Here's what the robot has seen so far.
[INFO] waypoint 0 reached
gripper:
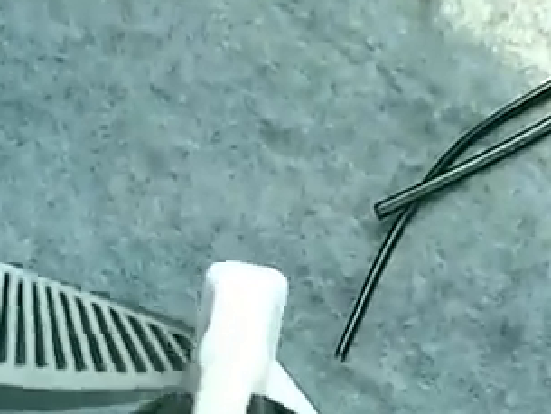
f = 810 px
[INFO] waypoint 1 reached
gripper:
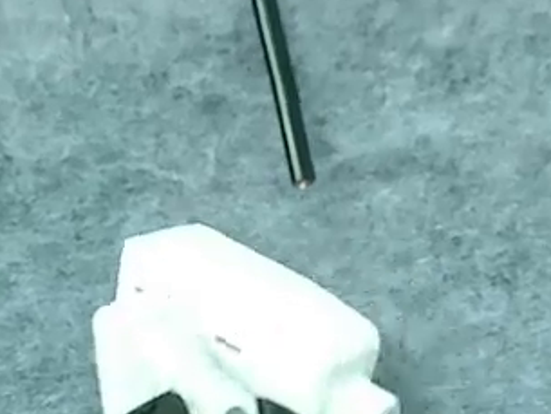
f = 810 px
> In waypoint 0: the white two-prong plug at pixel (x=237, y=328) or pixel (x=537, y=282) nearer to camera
white two-prong plug at pixel (x=237, y=328)
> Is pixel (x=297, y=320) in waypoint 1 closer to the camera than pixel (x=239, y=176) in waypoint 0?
Yes.
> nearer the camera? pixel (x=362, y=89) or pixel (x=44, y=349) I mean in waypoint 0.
pixel (x=44, y=349)
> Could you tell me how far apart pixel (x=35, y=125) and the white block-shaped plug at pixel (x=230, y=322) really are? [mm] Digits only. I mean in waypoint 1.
52
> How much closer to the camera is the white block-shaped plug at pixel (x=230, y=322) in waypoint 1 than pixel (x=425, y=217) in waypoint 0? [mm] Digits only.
133
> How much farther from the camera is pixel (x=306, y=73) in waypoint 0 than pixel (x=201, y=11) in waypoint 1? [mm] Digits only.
138
